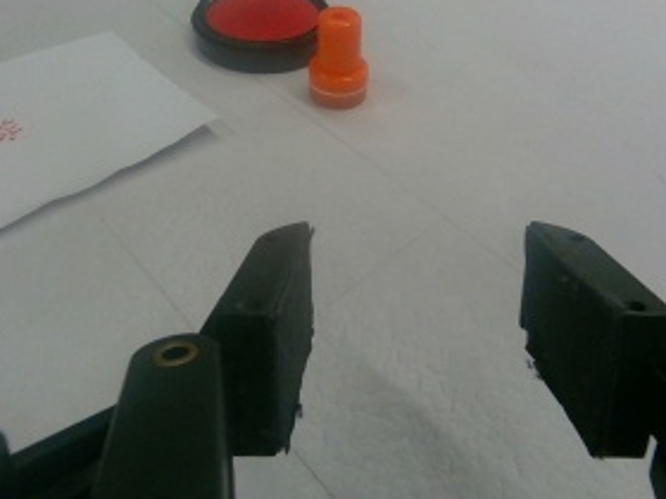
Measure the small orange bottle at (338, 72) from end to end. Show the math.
Real size ≈ 4.0 cm
Edges: (338, 8), (338, 108)
Size in pixels = 108 - 8 = 100 px
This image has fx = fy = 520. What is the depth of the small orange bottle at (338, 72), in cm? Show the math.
Distance from the camera = focal length * real size / size in pixels = 520 * 4.0 / 100 = 20.8 cm
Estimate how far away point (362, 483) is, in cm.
12.9
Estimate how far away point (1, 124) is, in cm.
20.6
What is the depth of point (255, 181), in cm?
19.5
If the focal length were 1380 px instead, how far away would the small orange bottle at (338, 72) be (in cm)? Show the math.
Distance from the camera = focal length * real size / size in pixels = 1380 * 4.0 / 100 = 55.2 cm
